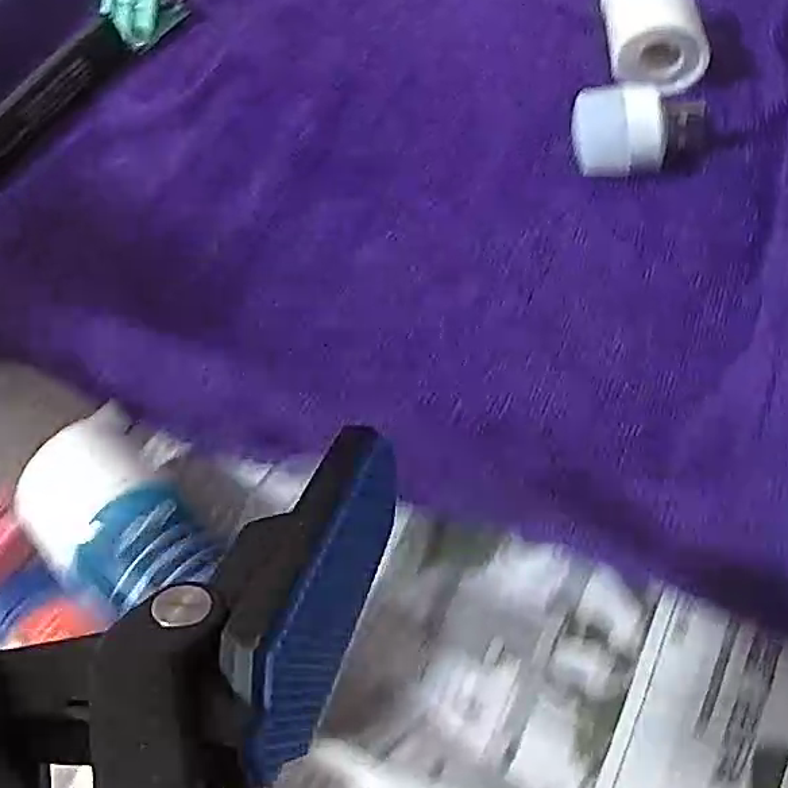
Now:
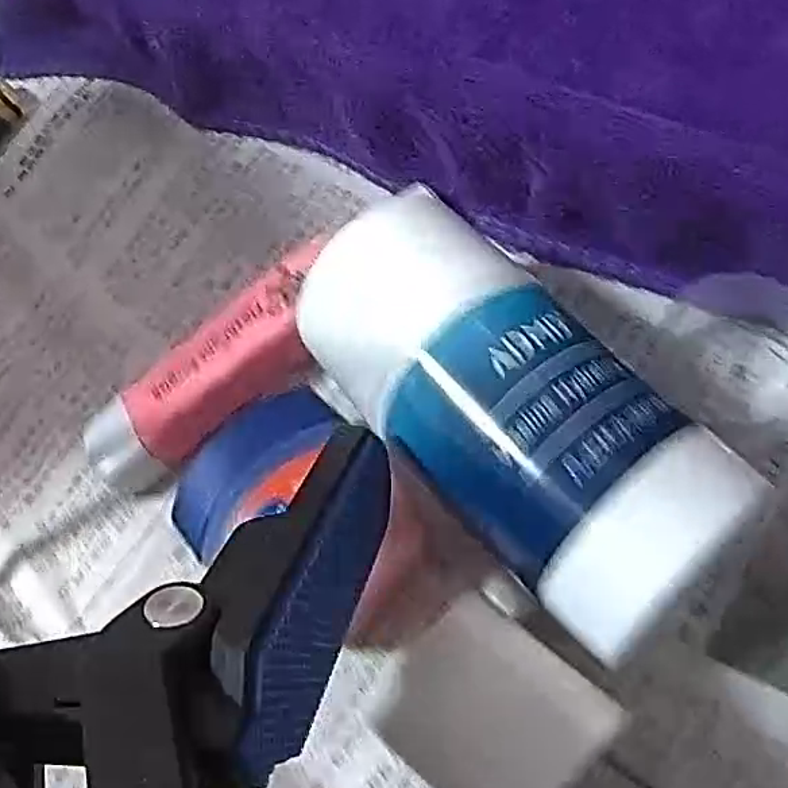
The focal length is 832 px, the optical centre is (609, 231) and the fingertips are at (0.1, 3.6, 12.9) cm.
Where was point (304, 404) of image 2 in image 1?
[38, 574]
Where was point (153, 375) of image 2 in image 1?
out of view
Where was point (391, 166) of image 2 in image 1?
[97, 386]
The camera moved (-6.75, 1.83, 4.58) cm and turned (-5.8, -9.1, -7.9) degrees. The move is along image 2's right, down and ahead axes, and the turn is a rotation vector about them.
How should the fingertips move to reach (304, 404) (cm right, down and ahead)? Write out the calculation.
Same point in image 1: (38, 574)
Lens distortion: too large to triangulate
Depth by eye ~ 13.2 cm
Right of the camera ~ -5.2 cm
Down from the camera ~ 2.9 cm
From the fingertips = (right, down, depth) - fingertips = (-5.2, 2.9, 13.2) - (0.1, 3.6, 12.9) = (-5.3, -0.7, 0.3) cm
Between the fingers? no
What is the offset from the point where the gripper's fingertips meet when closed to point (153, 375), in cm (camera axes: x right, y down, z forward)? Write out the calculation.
Same point in image 1: out of view, so can't triangulate
Depth by eye ~ 14.3 cm
Right of the camera ~ -8.9 cm
Down from the camera ~ 2.8 cm
From the fingertips = (right, down, depth) - fingertips = (-8.9, 2.8, 14.3) - (0.1, 3.6, 12.9) = (-9.0, -0.8, 1.4) cm
Between the fingers? no
